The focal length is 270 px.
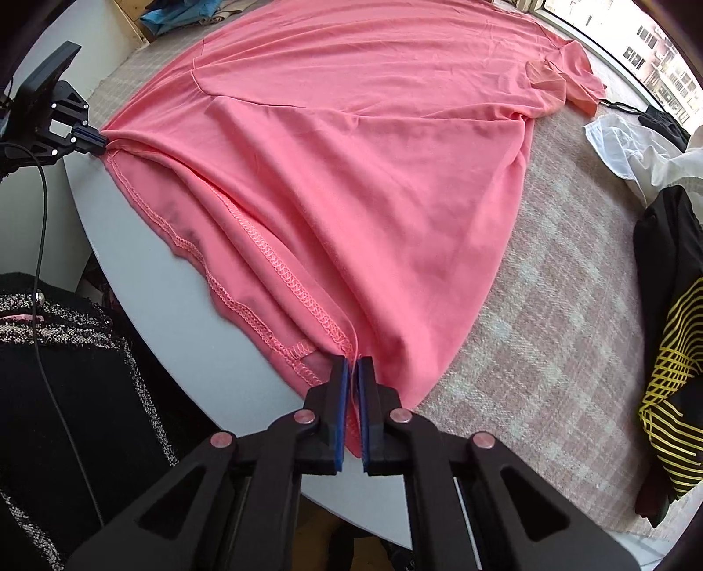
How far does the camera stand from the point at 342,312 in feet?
0.386

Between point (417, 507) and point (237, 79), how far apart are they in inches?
10.42

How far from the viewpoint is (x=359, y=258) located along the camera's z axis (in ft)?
0.387

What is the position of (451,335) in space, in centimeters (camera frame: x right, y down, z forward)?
(4.6, 1.9, 11.8)

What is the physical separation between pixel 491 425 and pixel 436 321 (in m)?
0.062

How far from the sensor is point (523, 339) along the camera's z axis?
4.60 inches

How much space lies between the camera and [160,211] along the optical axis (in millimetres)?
129

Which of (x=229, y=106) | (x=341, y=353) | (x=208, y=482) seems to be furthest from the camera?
(x=229, y=106)

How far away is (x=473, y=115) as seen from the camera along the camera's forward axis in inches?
5.36

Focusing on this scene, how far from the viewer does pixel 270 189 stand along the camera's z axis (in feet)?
0.412

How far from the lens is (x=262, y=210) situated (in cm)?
12.4

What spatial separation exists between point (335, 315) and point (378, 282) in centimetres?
2.4

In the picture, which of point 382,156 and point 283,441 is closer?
point 283,441

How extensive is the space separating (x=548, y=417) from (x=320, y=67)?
281 millimetres

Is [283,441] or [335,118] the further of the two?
[335,118]

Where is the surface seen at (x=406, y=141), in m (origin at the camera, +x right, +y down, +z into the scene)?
(0.032, -0.089, 0.136)

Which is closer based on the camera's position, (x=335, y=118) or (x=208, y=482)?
(x=208, y=482)

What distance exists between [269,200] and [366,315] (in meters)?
0.074

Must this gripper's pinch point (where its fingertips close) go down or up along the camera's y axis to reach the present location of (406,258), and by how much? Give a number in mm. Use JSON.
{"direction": "up", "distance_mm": 54}

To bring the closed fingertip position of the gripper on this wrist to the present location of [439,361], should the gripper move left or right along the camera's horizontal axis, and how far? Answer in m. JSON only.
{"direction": "right", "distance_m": 0.038}

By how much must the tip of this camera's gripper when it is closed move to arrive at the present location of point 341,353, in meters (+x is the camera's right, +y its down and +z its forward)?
(-0.005, -0.012, -0.018)

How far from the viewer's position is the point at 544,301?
0.391 feet

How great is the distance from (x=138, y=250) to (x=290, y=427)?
0.480 feet

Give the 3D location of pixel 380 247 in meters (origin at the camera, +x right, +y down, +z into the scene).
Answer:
(0.013, -0.022, 0.123)

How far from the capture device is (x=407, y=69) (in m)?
0.151

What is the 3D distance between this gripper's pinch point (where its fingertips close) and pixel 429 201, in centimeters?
9.3

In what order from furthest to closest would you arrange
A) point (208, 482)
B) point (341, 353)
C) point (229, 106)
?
1. point (229, 106)
2. point (341, 353)
3. point (208, 482)
